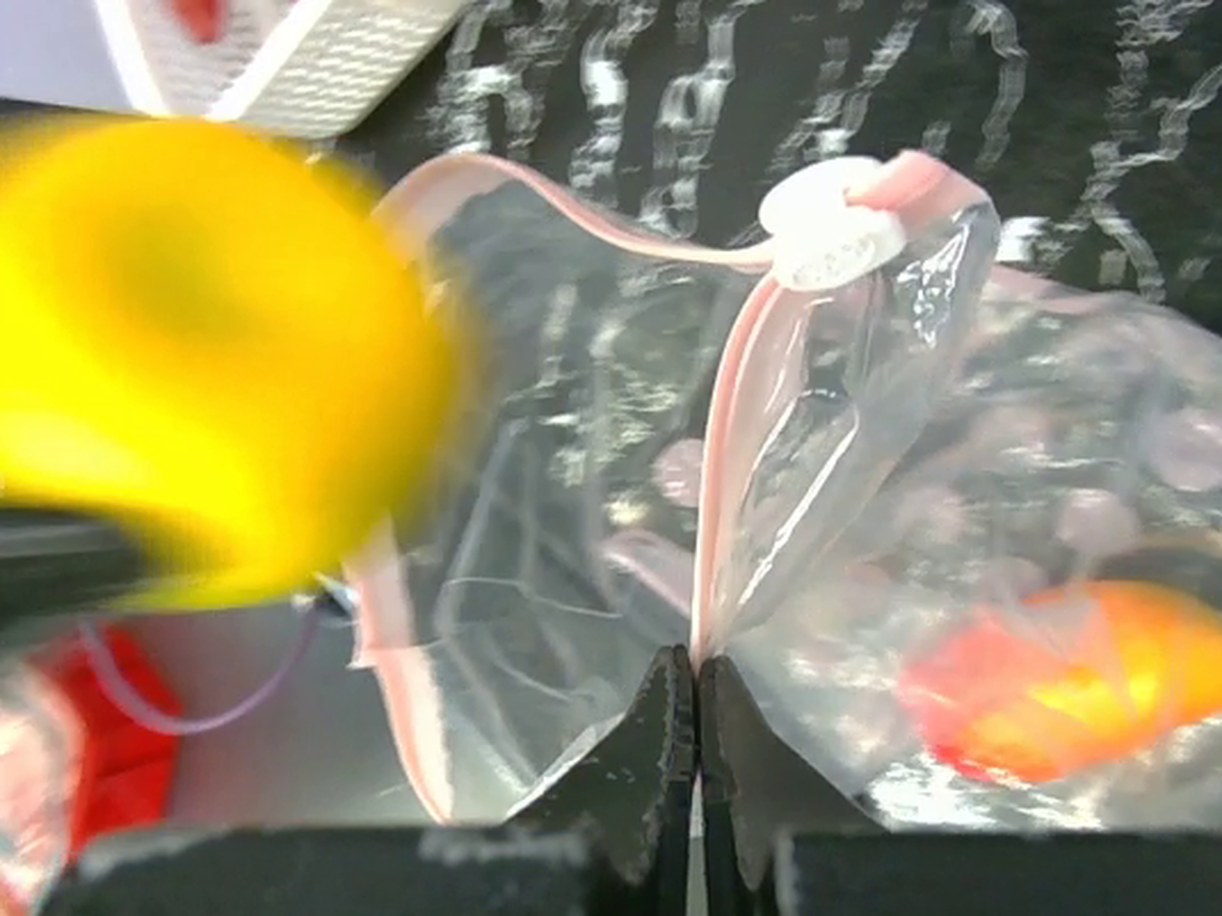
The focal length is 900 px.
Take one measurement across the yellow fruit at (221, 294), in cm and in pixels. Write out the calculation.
Real span: about 6.8 cm
Opposite edges: (221, 126), (221, 604)
Span in the image = 604 - 126 = 478 px
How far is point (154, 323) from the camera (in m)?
0.111
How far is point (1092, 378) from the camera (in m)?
0.314
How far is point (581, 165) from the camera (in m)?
0.430
